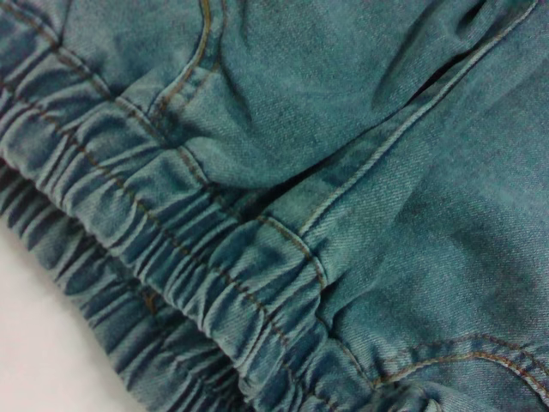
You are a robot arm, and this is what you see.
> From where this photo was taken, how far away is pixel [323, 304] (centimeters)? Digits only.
21
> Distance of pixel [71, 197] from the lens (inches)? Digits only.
7
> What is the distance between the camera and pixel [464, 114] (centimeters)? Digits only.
24
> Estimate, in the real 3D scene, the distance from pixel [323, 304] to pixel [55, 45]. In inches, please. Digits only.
5
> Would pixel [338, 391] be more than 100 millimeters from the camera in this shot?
yes
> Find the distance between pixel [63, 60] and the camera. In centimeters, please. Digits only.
18
